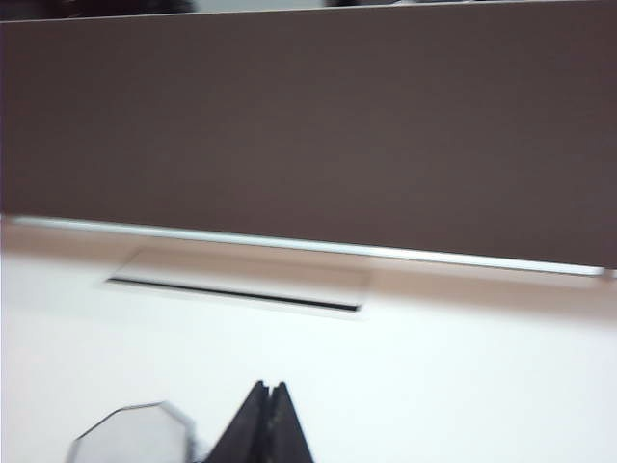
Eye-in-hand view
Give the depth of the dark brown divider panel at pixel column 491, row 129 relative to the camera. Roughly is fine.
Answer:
Estimated at 0.52 meters.
